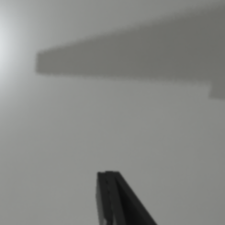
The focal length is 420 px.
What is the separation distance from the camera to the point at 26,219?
164mm

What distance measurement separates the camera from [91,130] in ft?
0.487

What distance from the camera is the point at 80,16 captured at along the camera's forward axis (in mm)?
136

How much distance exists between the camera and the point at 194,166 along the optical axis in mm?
148
